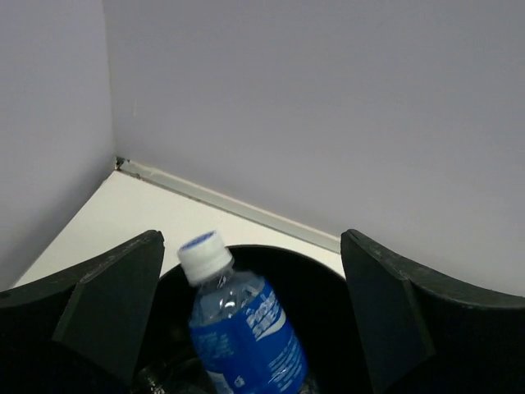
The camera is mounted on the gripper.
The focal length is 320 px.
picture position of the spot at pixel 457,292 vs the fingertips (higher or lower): Lower.
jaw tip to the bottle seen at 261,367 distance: 9.1cm.
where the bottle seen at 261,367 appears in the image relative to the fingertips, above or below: Below.
